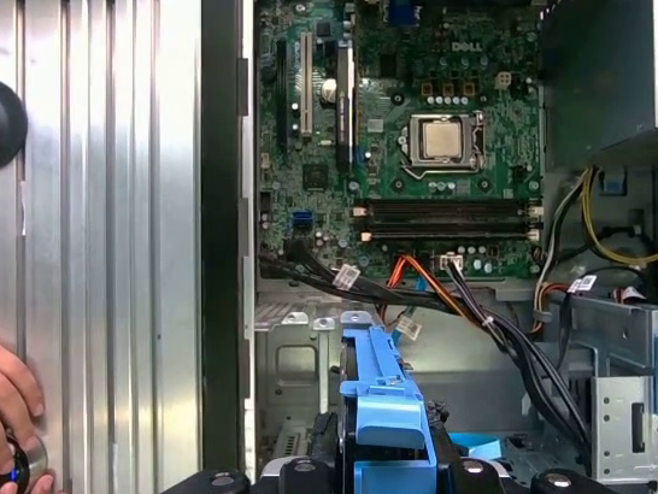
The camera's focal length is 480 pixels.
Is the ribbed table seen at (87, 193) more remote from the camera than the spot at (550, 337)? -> Yes
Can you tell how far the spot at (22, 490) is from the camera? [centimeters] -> About 41 cm
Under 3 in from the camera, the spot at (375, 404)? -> No
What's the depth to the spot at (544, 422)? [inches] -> About 16 in
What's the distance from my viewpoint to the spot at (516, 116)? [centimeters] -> About 41 cm
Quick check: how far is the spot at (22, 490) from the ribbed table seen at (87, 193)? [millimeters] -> About 257 mm
